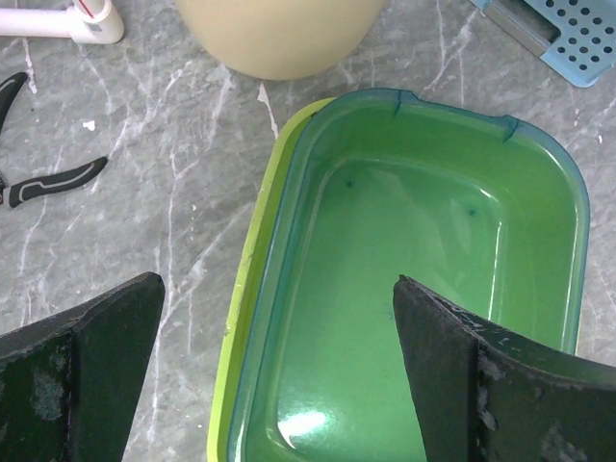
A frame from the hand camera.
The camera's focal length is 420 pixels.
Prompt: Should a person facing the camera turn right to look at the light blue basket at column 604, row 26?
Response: No.

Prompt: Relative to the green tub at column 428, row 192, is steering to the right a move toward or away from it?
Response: Toward.

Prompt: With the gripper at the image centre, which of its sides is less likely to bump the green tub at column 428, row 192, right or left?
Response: Left.

